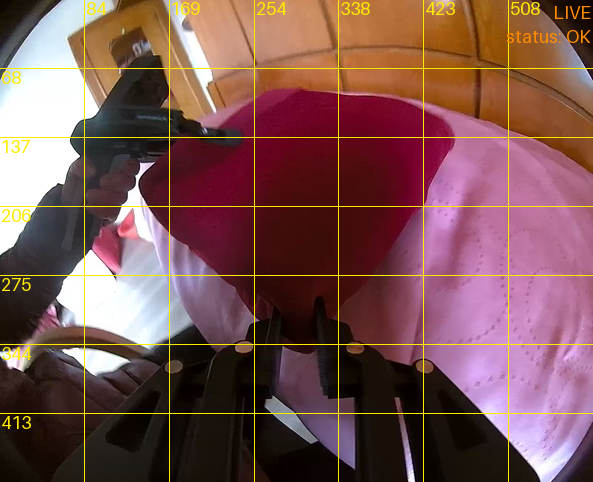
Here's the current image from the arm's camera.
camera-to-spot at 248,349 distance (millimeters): 76
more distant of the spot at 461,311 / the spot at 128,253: spot at 128,253
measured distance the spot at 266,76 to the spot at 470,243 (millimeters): 921
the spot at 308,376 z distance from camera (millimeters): 148
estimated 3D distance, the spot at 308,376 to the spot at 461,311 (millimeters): 119
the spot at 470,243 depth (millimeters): 155
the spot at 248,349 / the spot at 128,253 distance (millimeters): 1949
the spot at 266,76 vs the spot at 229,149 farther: spot at 266,76
